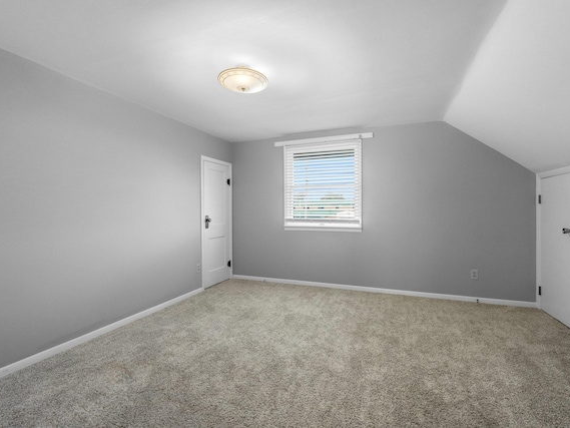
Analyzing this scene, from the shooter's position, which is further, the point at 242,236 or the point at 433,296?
the point at 242,236

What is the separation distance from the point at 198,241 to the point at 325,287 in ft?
6.88

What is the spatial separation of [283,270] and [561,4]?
4033mm

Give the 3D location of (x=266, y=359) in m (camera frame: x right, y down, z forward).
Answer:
(-0.15, 1.22, 2.22)

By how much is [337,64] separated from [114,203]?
2.64 meters

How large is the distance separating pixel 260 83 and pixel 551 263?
12.3 feet

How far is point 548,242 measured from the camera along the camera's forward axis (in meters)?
2.99

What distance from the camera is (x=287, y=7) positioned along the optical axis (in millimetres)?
1628

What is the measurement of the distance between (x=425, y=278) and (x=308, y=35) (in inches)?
132

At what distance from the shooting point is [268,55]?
2.13m

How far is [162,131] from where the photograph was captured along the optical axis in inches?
136

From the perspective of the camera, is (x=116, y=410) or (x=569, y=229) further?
(x=569, y=229)

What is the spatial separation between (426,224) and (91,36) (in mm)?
4046

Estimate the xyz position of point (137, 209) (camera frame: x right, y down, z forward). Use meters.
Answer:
(-1.71, -0.05, 3.13)

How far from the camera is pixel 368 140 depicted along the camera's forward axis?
3.94 meters

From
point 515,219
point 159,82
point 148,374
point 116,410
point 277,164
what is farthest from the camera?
point 277,164

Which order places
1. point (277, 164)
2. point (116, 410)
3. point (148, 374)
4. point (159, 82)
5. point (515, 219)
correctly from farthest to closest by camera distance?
1. point (277, 164)
2. point (515, 219)
3. point (159, 82)
4. point (148, 374)
5. point (116, 410)

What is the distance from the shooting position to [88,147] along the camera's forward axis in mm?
2657

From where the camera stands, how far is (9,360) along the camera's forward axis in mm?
2119

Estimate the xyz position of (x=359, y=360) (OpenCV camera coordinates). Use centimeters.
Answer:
(62, 121, 217)

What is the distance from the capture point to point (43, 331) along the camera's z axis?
232cm

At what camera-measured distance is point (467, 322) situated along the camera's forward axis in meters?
2.84

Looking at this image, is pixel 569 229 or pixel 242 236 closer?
pixel 569 229
